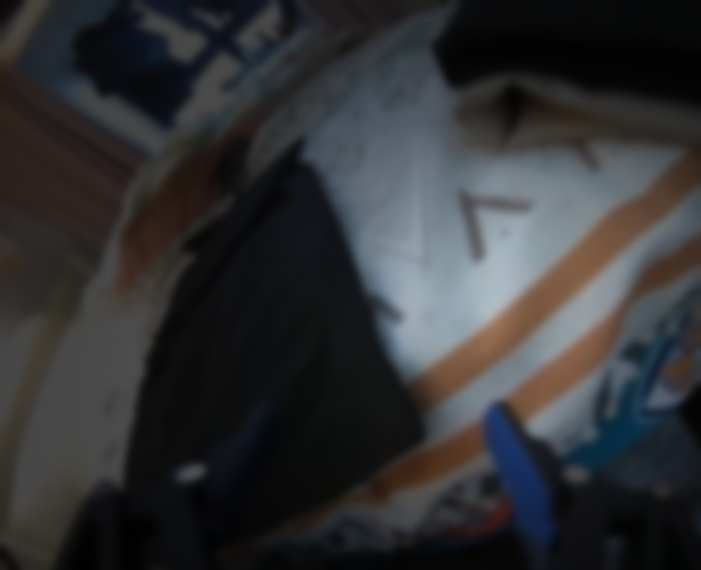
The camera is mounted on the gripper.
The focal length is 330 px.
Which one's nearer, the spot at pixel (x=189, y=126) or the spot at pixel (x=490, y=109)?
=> Should be the spot at pixel (x=490, y=109).
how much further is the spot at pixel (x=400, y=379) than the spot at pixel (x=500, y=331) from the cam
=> The spot at pixel (x=400, y=379) is 2.6 cm farther back.
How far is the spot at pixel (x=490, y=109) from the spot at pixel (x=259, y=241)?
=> Straight line: 28.4 cm.
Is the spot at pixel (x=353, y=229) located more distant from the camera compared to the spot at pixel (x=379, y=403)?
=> yes
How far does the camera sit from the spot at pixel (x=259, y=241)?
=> Maybe 36.6 cm.
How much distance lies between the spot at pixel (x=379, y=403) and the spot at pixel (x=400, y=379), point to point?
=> Close to 1.5 cm.
